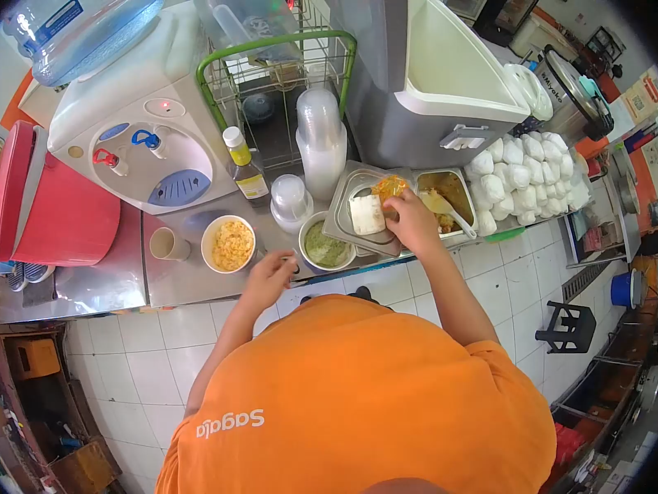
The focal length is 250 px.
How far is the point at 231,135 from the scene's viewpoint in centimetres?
35.9

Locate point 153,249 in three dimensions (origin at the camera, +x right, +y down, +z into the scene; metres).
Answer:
(-0.418, 0.004, 0.500)

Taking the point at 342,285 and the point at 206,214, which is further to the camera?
the point at 342,285

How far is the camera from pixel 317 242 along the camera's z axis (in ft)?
1.84

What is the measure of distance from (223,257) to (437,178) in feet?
1.93

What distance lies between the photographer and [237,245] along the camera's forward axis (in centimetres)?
56.1

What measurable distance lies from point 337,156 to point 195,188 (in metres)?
0.33

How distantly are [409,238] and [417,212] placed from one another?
0.05 m

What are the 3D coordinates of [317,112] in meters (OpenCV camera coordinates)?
(-0.016, -0.205, 0.348)

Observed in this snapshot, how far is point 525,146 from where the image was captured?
609mm

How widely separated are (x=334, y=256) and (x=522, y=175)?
569mm

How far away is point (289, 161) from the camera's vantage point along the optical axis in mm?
604

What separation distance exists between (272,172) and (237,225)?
16.8cm

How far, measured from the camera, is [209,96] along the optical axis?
30.9 cm

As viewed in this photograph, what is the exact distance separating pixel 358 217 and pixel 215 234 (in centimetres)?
33.4

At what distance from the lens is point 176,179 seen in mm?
512

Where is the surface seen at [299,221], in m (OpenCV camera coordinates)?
(-0.064, -0.055, 0.551)

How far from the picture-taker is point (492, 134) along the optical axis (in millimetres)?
399

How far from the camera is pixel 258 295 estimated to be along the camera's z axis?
391 mm
